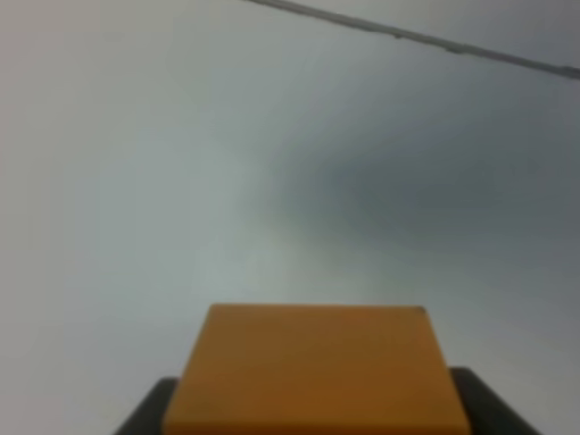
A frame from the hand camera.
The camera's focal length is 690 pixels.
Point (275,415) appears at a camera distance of 3.7 in.
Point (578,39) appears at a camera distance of 8.7 in.
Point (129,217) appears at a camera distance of 9.7 in.
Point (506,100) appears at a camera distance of 8.9 in.
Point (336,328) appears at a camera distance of 4.8 in.
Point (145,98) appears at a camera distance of 9.4 in.
